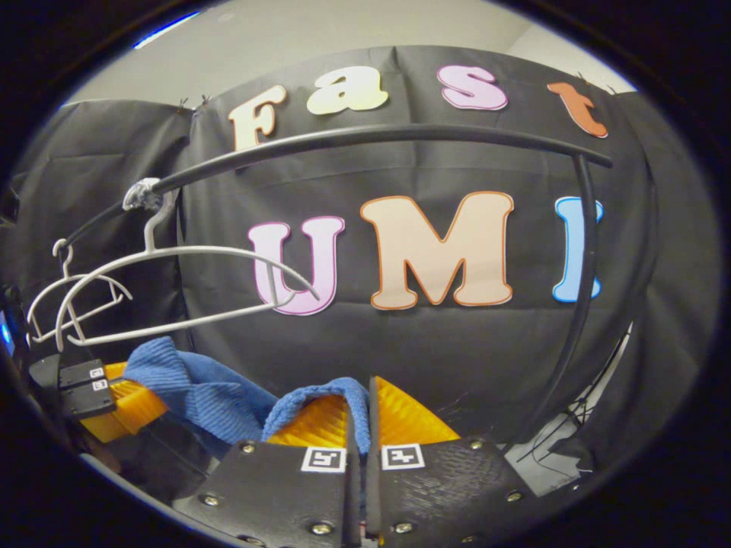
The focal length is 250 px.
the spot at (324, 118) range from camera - 0.554 m
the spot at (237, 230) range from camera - 0.702 m
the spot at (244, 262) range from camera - 0.662 m
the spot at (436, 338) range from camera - 0.589 m
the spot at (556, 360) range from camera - 0.496 m
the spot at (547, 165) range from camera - 0.416 m
